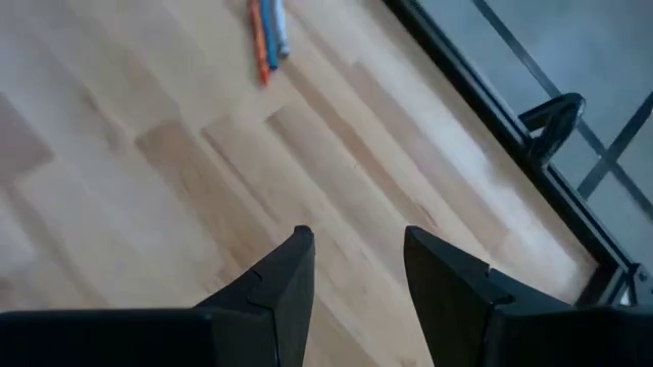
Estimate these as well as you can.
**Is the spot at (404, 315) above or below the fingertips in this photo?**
In the photo, the spot at (404, 315) is below the fingertips.

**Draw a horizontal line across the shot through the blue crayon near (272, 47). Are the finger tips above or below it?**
In the shot, the finger tips are below the blue crayon near (272, 47).

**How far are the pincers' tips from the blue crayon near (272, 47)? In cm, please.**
I estimate 23.6 cm.

